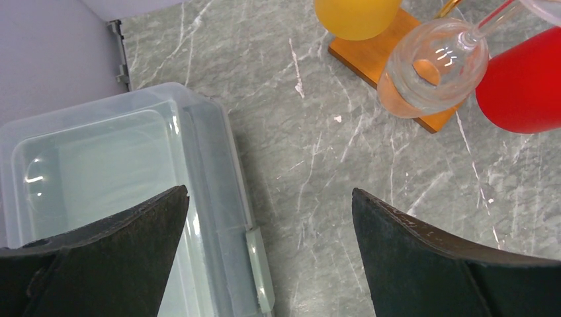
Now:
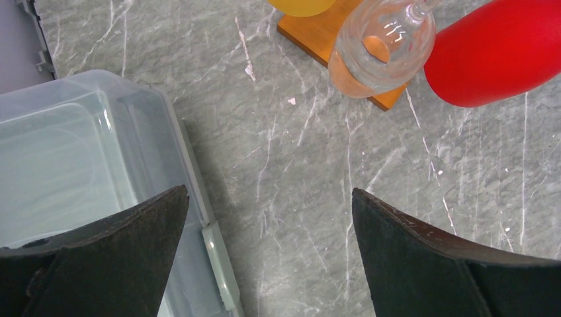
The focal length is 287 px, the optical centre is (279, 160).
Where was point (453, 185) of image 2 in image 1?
[505, 215]
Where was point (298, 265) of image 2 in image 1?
[333, 281]
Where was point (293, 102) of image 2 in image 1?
[339, 119]
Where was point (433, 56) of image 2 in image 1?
[486, 80]
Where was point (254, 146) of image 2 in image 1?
[298, 160]
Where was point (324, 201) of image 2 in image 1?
hidden
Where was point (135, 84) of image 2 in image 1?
[199, 96]
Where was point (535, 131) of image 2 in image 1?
out of view
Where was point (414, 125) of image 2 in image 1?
[463, 149]
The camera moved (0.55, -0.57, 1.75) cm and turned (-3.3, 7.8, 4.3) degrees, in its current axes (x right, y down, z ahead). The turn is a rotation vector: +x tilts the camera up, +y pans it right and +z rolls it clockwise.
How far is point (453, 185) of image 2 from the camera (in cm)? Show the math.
In image 1: (505, 215)
Lens distortion: small
With the camera's turn undone = (505, 215) rotated by (3.3, -7.8, -4.3) degrees = (449, 180)
Shift in y = 180 - 185 = -5 px, too small to triangulate
Depth by eye ≈ 44.9 cm
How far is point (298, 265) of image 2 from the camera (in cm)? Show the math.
In image 1: (333, 281)
Lens distortion: small
With the camera's turn undone = (333, 281) rotated by (3.3, -7.8, -4.3) degrees = (301, 257)
Shift in y = 257 - 265 = -8 px, too small to triangulate
Depth by eye ≈ 43.1 cm
